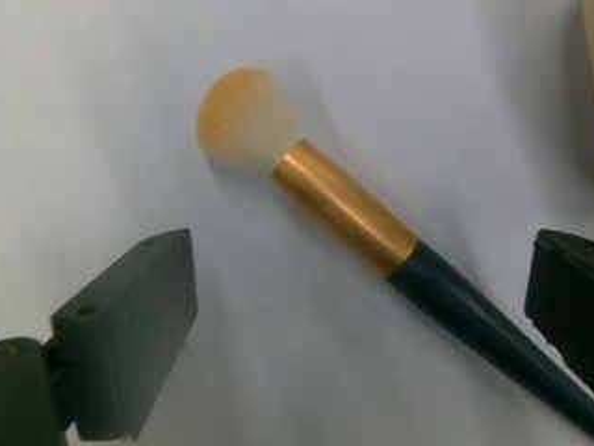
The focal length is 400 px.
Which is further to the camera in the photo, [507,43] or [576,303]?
[507,43]

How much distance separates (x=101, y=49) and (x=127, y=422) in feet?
0.397

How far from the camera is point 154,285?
76 millimetres

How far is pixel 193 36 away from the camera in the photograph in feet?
0.443

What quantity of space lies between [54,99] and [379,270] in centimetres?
12.2

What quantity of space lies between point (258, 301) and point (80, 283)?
62 mm

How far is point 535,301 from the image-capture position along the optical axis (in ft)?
0.293

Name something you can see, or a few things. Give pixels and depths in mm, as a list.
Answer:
- brush [368,242]: 119 mm

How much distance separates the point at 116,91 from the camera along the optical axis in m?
0.139

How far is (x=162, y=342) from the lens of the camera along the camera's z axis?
0.262 feet

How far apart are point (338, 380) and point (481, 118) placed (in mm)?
99

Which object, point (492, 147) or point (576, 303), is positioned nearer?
point (576, 303)

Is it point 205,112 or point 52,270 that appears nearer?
point 205,112

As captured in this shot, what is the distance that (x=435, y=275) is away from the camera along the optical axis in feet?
0.387

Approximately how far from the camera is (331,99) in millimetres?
132

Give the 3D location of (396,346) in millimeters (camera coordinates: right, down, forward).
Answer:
(34, 42, 134)

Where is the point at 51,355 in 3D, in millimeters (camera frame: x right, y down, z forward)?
(-37, 20, 63)

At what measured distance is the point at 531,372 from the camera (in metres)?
0.122
